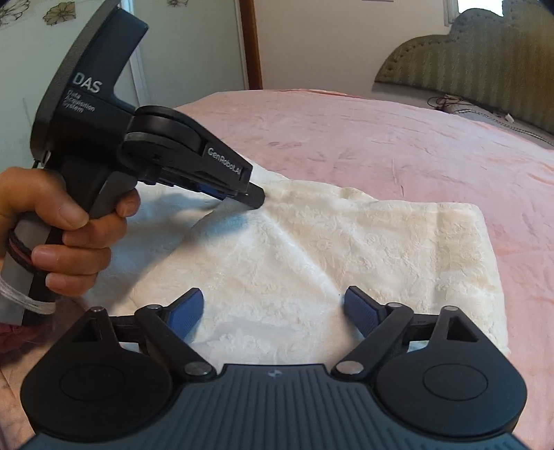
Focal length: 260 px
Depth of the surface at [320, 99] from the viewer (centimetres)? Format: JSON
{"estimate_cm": 58.0}
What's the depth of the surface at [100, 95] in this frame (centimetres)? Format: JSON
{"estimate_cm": 9.0}
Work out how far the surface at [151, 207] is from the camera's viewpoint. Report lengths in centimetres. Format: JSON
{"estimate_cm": 23.9}
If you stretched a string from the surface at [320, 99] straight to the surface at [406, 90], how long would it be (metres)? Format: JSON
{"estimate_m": 0.872}
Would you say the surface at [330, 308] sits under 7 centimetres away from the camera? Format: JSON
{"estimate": false}
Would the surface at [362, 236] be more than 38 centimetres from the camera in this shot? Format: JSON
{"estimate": false}
